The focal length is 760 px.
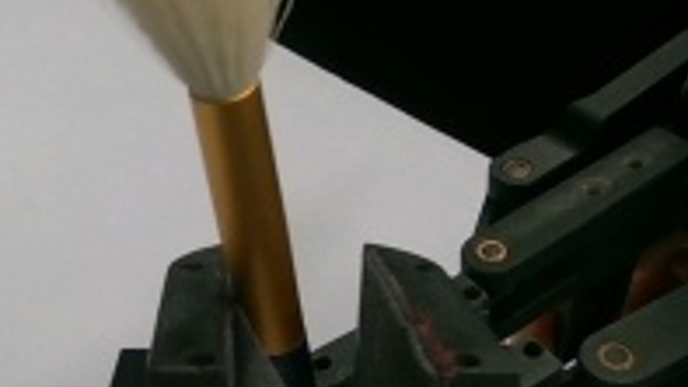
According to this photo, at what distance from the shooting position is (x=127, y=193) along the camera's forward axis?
1.049 feet

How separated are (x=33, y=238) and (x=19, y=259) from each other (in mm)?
13

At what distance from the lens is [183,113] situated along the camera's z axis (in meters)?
0.386

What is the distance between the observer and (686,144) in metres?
0.155

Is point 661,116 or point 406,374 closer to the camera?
point 406,374

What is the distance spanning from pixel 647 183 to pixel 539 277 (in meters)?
0.027

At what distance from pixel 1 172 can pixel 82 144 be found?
4.4cm

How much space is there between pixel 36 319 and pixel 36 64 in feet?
0.555

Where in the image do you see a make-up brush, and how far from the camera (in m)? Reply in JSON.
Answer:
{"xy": [253, 207], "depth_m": 0.094}

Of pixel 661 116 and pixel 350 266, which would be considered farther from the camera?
pixel 350 266

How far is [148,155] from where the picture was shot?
34.6cm

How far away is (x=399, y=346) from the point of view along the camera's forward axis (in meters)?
0.088

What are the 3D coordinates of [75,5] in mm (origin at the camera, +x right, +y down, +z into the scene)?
(-156, -109, 431)

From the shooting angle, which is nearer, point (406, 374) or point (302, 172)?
point (406, 374)

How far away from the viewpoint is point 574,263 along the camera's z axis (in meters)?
0.146

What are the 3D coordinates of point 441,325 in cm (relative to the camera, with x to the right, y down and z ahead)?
(1.1, 1.5, 8.8)

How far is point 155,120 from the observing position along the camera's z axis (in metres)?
0.371

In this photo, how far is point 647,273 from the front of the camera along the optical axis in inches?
6.24
